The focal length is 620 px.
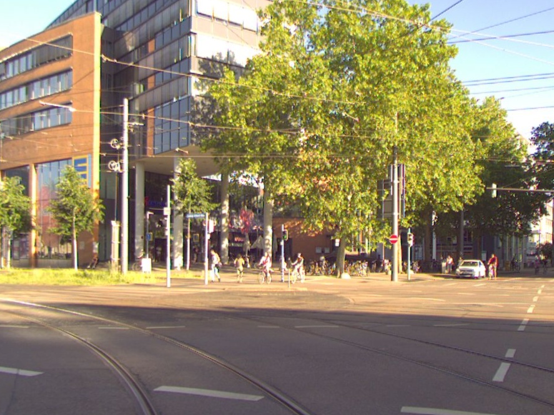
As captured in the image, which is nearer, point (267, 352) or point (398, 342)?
point (267, 352)

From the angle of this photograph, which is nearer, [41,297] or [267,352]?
[267,352]

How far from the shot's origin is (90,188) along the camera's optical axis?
58.2 meters

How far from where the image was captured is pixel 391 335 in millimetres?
11339

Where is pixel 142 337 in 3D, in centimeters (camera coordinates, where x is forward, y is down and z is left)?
(1057, 217, 232)

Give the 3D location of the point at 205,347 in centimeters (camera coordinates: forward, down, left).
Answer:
(960, 212, 112)

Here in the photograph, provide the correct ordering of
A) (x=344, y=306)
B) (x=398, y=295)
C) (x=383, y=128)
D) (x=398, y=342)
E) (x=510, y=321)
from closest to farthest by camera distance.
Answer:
(x=398, y=342), (x=510, y=321), (x=344, y=306), (x=398, y=295), (x=383, y=128)

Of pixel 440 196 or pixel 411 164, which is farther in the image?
pixel 440 196

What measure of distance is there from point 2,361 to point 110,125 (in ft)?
186

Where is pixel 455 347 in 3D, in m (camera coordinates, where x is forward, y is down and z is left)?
(10.12, 2.22, -2.95)

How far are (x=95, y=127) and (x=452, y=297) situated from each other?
44.8 m

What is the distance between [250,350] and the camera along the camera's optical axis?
936 cm

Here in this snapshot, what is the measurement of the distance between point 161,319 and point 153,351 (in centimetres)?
436

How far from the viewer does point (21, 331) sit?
35.3 ft

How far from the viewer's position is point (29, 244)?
63933mm

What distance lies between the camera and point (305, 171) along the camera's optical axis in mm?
44245

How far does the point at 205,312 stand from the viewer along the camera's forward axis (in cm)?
1497

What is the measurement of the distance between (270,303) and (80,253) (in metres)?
44.6

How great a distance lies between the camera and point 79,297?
19.4 metres

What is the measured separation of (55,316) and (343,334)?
6635mm

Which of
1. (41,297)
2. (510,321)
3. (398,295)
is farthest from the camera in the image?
(398,295)

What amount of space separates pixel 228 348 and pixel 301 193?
1307 inches

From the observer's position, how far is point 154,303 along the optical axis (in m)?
17.5
